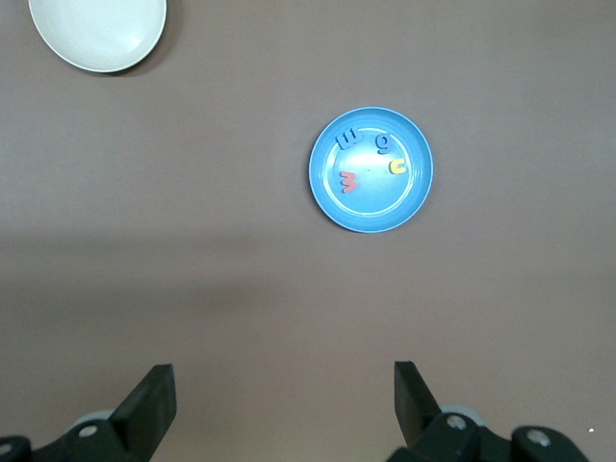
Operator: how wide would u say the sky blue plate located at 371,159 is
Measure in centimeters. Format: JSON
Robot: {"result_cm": 19.7}
